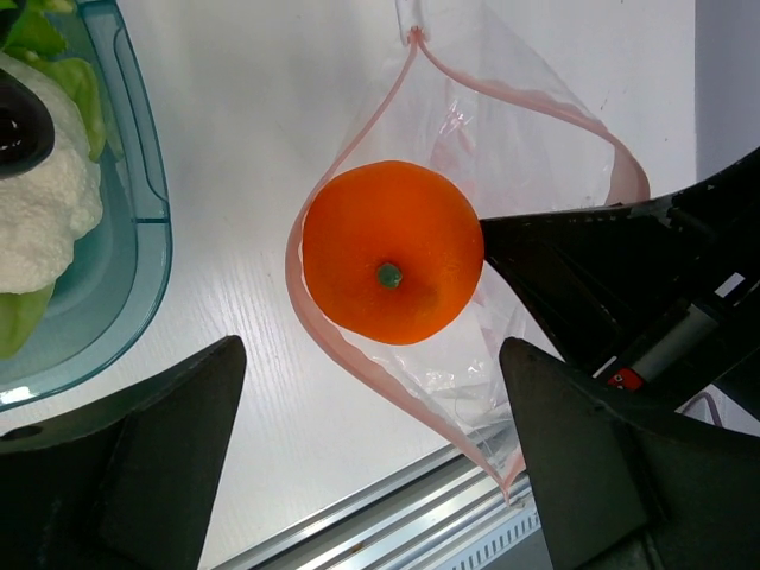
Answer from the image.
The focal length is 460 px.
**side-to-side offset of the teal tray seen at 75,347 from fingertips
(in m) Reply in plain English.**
The off-center distance of the teal tray seen at 75,347 from the gripper centerline is 0.153 meters to the left.

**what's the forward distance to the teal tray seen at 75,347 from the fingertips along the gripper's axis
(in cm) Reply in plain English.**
The forward offset of the teal tray seen at 75,347 from the gripper's fingertips along the gripper's axis is 4.4 centimeters.

